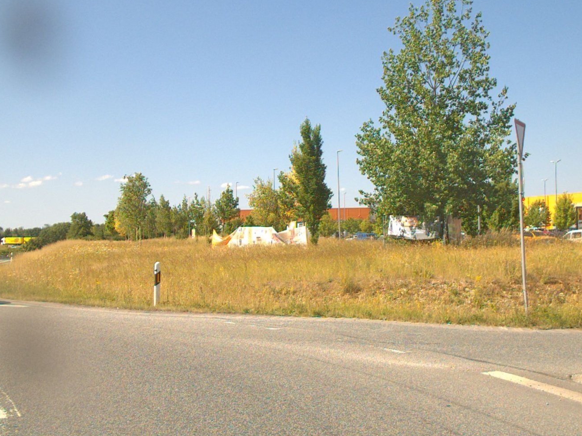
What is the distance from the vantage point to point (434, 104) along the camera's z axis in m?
29.9

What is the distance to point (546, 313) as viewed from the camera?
1332 cm

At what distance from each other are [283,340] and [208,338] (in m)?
1.14

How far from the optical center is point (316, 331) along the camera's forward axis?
434 inches

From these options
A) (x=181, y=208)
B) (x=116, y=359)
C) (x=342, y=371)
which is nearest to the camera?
(x=342, y=371)

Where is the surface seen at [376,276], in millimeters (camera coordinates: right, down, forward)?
(2133, 1396, 17809)

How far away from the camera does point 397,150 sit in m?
28.0

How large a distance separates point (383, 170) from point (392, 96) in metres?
3.49

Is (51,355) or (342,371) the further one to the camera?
(51,355)

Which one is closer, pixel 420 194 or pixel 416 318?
pixel 416 318

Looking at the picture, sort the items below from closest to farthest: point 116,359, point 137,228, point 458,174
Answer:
point 116,359 < point 458,174 < point 137,228

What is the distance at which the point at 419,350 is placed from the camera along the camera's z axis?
9182 mm

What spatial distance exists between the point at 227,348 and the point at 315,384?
8.35 ft

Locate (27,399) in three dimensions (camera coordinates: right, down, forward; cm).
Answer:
(-247, 162, 667)

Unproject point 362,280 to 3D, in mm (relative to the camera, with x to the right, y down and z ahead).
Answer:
(1764, 1487, 17696)

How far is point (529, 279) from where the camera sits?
17067 mm

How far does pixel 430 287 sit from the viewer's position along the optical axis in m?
16.9

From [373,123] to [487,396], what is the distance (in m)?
24.6

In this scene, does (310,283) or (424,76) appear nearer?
(310,283)

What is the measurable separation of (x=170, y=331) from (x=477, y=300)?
7754mm

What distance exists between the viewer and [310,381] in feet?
24.1

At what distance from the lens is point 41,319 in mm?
13551

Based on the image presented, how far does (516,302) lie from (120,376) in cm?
1095
